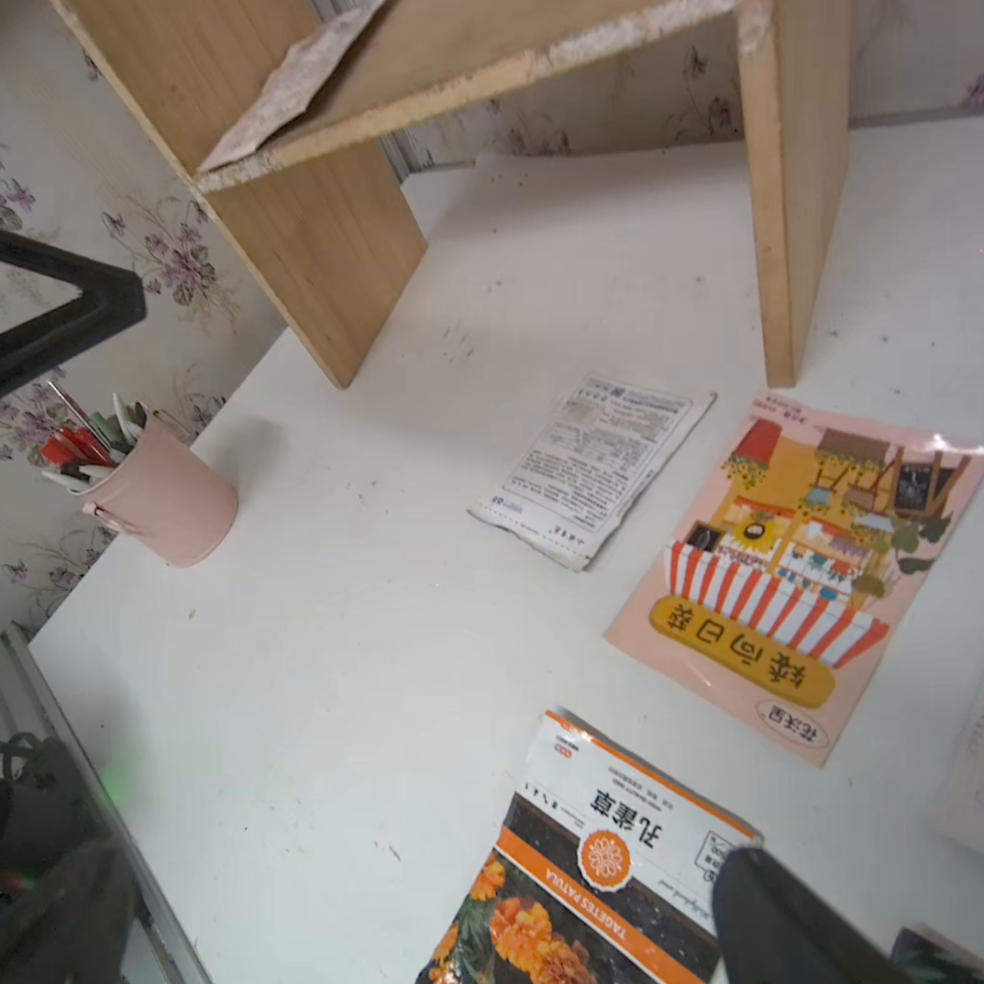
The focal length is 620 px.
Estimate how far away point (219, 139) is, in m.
0.47
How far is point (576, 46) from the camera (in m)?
0.26
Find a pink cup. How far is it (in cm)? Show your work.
Pixel: (166, 499)
Endpoints: (121, 463), (215, 547)
Span in pixels = sqrt((215 - 121)^2 + (547 - 463)^2) = 126 px
Physical span ≈ 10.9 cm
Depth = focal length * physical span / span in pixels = 620 * 10.9 / 126 = 53.6 cm
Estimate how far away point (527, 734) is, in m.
0.34
